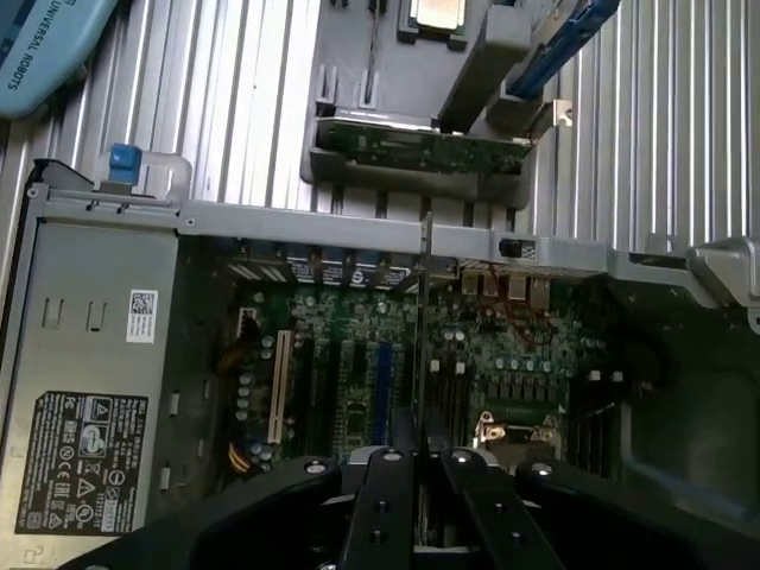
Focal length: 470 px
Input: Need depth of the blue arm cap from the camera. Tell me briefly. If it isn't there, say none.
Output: The distance from the camera to the blue arm cap is 36.5 centimeters.
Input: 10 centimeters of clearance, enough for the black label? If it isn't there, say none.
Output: Yes
